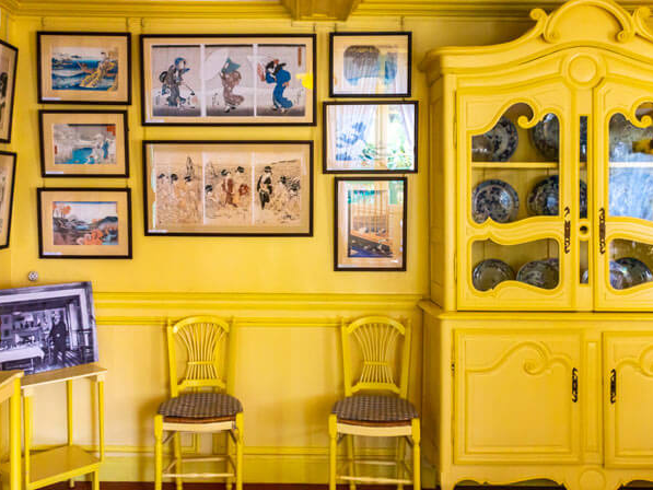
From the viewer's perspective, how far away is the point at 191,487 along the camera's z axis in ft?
12.4

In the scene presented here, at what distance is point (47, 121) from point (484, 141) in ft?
8.02

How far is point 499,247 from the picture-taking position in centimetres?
354

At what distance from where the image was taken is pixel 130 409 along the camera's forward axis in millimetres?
3912

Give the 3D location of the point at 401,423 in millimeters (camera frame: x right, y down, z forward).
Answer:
(382, 908, 3401)

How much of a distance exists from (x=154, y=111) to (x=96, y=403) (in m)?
1.76

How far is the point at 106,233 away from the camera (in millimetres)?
3840

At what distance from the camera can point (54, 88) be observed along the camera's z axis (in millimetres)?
3761

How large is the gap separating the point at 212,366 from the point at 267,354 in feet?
1.08

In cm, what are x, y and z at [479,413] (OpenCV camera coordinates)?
(79, 88, 349)

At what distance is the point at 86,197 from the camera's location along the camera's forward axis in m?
3.82

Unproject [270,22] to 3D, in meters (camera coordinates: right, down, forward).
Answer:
(-0.32, -1.28, 3.83)

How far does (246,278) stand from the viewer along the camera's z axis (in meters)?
3.90

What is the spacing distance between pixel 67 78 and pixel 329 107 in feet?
4.98

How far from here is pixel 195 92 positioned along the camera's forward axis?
3.80 m

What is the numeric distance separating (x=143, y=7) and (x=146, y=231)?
4.19 feet

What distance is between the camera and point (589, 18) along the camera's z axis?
3.44 m

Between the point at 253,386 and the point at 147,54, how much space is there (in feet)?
6.65
